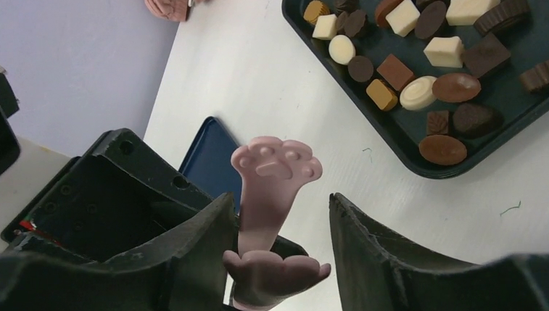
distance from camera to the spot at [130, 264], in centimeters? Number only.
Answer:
6.8
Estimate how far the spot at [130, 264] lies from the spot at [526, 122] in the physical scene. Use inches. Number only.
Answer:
10.0
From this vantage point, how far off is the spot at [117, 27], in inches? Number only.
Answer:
27.8
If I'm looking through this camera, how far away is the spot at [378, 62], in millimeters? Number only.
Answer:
332
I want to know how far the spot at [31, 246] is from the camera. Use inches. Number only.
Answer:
5.0
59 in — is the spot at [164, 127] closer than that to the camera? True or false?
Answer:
True.
